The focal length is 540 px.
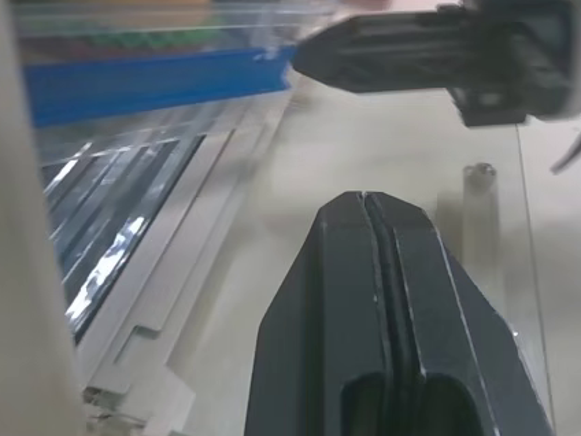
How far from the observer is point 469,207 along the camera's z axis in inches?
12.00

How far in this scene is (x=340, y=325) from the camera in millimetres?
63

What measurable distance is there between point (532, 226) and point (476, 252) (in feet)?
0.178

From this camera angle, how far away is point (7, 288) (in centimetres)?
9.9

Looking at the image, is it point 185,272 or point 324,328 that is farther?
point 185,272

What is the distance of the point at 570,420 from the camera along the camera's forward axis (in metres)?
0.237

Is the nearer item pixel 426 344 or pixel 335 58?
pixel 426 344

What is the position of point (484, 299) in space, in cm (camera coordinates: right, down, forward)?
(2.4, 1.0, 6.7)

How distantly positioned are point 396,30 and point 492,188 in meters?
0.147

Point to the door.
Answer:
[492, 258]

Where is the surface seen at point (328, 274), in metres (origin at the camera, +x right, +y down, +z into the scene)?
(0.005, 0.007, 0.068)

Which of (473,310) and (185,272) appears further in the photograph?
(185,272)

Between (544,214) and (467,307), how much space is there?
0.943 ft

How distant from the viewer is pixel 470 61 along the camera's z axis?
8.24 inches

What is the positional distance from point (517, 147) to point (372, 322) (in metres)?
0.339

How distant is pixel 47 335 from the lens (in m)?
0.106

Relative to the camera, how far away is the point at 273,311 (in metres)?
0.070

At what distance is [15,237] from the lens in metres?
0.092
